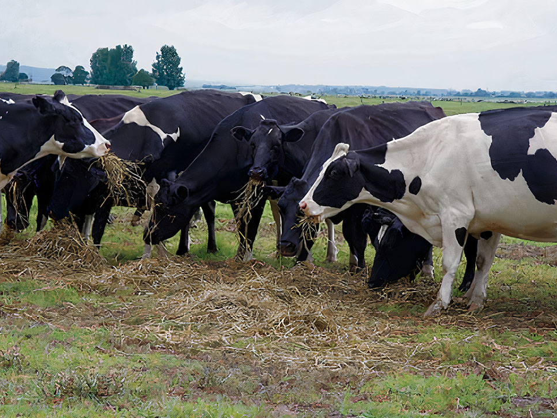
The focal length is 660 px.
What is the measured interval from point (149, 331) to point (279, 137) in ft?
13.3

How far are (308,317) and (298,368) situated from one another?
1.28 m

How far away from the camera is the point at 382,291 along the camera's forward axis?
26.9ft

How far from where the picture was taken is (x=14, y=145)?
8.56 m

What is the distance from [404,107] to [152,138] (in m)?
4.10

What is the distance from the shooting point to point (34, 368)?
529 cm

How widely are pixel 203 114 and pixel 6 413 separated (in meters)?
7.62

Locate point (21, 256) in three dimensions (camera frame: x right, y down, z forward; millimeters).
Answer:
(-3600, 661, 9212)

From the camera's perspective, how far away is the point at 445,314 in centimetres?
728

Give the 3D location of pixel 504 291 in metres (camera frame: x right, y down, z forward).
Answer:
(2.93, 1.07, 8.57)

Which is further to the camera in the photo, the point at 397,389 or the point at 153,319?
the point at 153,319

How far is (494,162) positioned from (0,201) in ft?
25.5

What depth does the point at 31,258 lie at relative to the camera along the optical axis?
902 cm

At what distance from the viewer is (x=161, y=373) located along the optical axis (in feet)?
17.6

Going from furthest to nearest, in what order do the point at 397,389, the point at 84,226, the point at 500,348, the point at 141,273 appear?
the point at 84,226
the point at 141,273
the point at 500,348
the point at 397,389

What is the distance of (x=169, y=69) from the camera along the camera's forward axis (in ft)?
138

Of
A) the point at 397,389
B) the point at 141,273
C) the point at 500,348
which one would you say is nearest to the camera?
the point at 397,389

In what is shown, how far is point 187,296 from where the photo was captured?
7.61 m

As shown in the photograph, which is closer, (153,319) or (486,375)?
(486,375)

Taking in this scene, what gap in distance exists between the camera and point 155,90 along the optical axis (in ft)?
85.3

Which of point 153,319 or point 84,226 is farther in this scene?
point 84,226

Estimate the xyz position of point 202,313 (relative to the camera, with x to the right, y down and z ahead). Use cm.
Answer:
(-81, 110, 698)

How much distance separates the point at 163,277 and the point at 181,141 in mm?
3057
